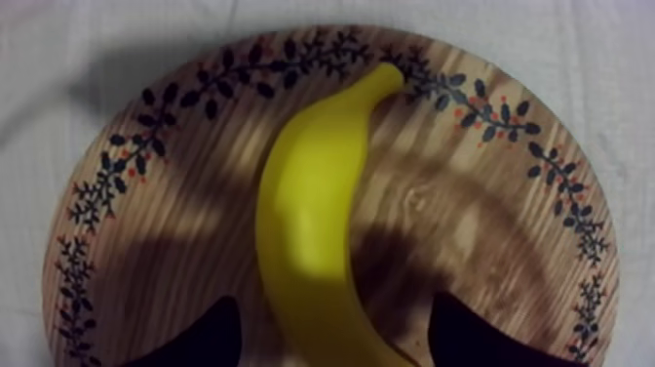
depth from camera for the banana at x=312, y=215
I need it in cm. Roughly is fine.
I'd say 14 centimeters.

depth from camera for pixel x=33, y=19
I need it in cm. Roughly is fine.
I'd say 15 centimeters.

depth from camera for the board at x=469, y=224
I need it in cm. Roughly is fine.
I'd say 17 centimeters.

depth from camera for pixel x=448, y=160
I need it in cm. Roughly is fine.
I'd say 16 centimeters.

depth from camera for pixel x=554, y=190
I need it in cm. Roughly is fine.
I'd say 16 centimeters.

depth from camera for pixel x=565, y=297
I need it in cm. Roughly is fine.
I'd say 17 centimeters.

